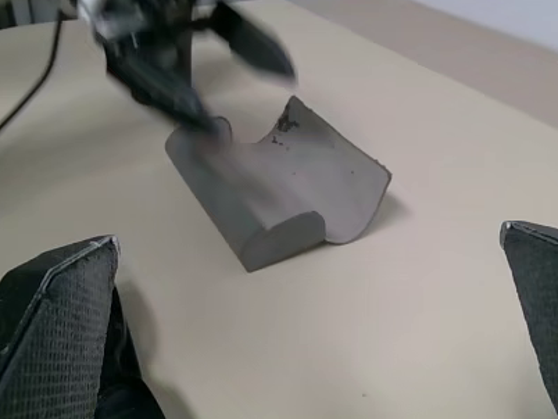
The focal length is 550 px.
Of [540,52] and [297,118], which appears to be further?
[540,52]

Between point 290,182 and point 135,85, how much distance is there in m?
0.14

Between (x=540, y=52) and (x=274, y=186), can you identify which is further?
(x=540, y=52)

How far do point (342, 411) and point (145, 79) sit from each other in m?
0.21

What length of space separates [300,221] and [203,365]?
0.10 metres

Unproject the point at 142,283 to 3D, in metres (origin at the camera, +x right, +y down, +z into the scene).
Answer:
(-0.078, 0.043, 0.314)

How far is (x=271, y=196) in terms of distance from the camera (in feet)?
1.28

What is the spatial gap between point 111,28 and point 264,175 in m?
0.15

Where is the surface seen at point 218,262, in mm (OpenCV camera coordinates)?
(-36, 32, 333)

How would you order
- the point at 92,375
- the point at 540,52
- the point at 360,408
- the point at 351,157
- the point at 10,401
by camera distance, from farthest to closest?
the point at 540,52 > the point at 351,157 > the point at 360,408 > the point at 92,375 > the point at 10,401

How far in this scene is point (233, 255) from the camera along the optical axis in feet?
1.12

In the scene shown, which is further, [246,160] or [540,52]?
[540,52]

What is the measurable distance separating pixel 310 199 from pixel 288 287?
9.3cm

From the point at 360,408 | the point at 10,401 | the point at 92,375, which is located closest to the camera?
the point at 10,401

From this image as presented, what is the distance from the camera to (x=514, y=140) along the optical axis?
48.4 cm

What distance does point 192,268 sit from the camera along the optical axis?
327 millimetres

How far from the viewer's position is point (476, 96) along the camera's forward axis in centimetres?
56.4

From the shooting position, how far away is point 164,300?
11.94 inches

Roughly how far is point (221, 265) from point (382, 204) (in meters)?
0.13

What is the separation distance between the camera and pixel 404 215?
14.96 inches

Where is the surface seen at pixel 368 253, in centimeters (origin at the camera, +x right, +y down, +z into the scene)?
(5.6, 2.7, 34.6)

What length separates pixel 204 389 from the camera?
257mm

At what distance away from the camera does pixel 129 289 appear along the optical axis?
30.9 cm
